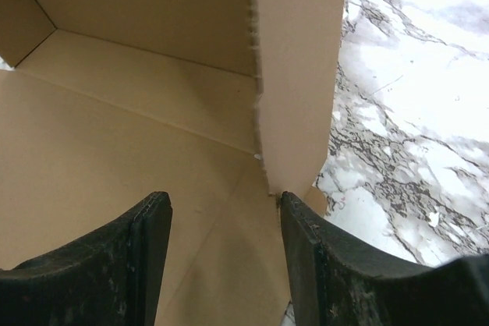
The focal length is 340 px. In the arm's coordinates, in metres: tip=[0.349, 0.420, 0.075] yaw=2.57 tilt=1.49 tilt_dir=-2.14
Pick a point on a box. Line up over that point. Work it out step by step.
Box: pixel (168, 86)
Where the gripper would land: (239, 245)
Gap right in the image: about -0.054 m
Gap up in the image: about 0.133 m
Image right, in the arm's axes = (cos(yaw), sin(yaw)) = (cos(2.57), sin(2.57)) = (-0.841, 0.541)
Image up, in the arm's axes = (-sin(yaw), cos(yaw)) = (-0.541, -0.841)
Move = gap right * image right + gap up * image up = -0.054 * (-0.841, 0.541) + 0.133 * (-0.541, -0.841) = (-0.027, -0.141) m
Target = tip + move = (0.349, 0.420) + (-0.027, -0.141) = (0.322, 0.279) m
Length of the move = sqrt((-0.027)^2 + (-0.141)^2) = 0.144 m
Lined up to begin with (within 0.02 m)? 0.144 >= 0.02, so no
